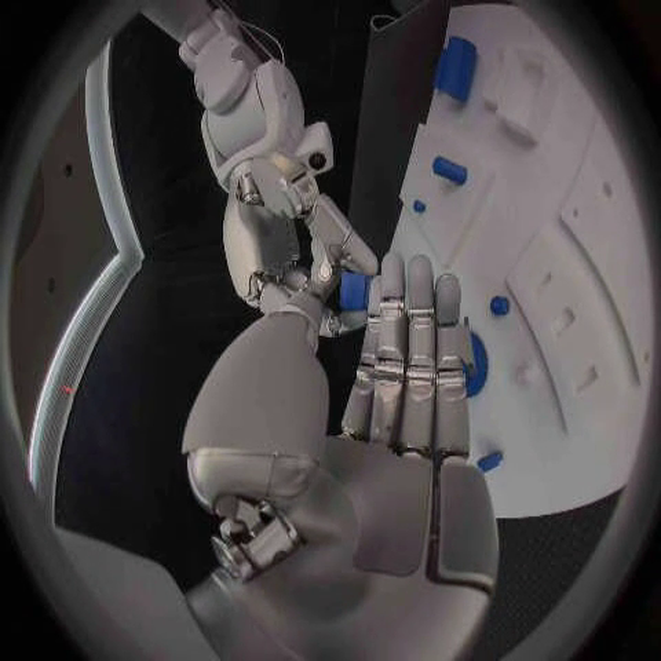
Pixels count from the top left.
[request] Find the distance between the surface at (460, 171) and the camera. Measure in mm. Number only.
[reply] 127
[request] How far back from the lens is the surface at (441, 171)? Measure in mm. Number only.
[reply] 130
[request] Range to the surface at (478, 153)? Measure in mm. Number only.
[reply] 109
